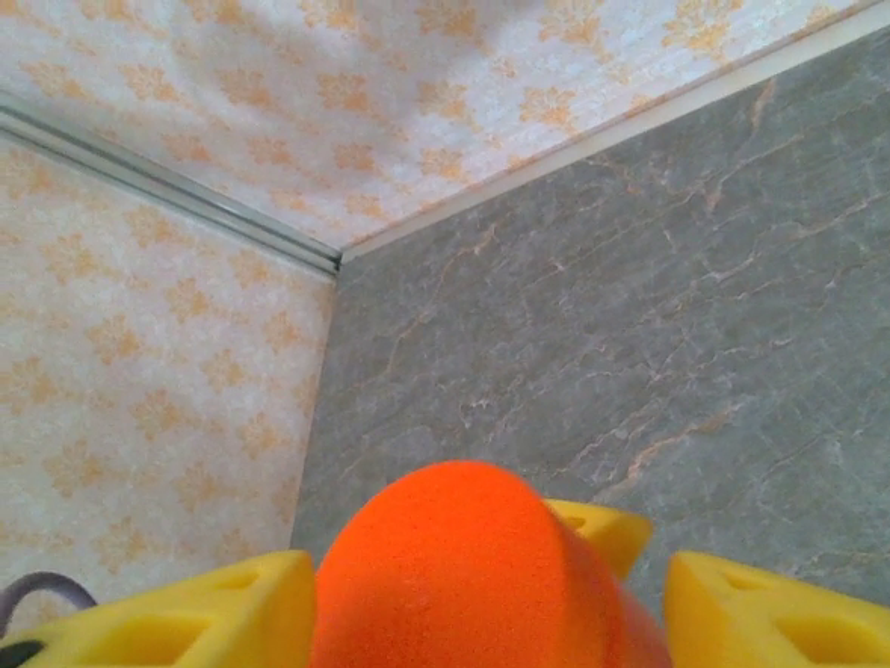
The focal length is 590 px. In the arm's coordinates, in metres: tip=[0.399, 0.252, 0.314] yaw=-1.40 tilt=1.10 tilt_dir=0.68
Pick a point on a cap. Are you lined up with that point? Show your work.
Cap: pixel (455, 591)
Spot straight below the gripper: (492, 580)
Offset right in the picture: about -0.001 m
Offset up in the picture: about -0.002 m
Picture right, in the arm's axes = (cos(yaw), sin(yaw)) = (cos(-1.40), sin(-1.40)) = (0.170, -0.985)
Picture up, in the arm's axes = (-sin(yaw), cos(yaw)) = (0.985, 0.170)
Move = offset right * picture right + offset up * picture up = -0.001 * (0.170, -0.985) + (-0.002) * (0.985, 0.170) = (-0.002, 0.001) m
New position = tip + move = (0.399, 0.252) + (-0.002, 0.001) = (0.397, 0.253) m
Length of the move = sqrt((-0.002)^2 + 0.001^2) = 0.002 m
Lined up (within 0.02 m)? 0.002 < 0.02, so yes
